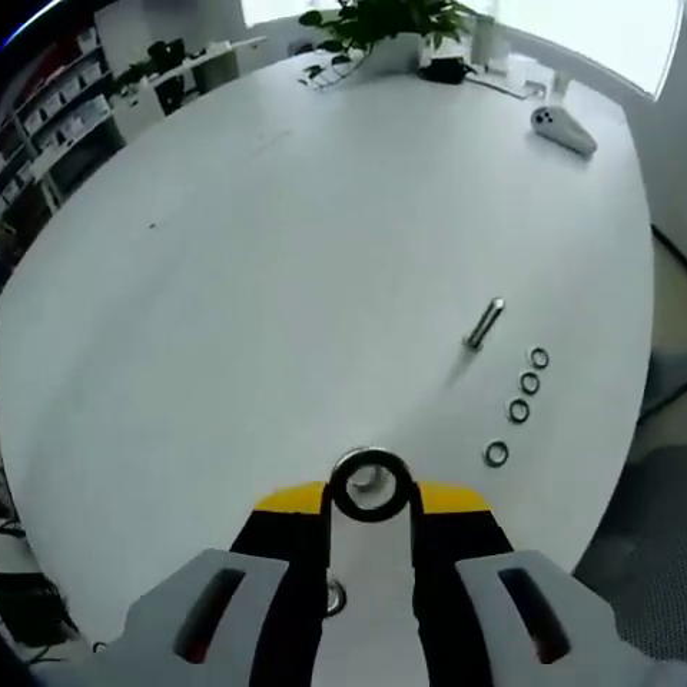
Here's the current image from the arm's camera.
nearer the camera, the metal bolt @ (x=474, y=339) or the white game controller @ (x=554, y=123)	the metal bolt
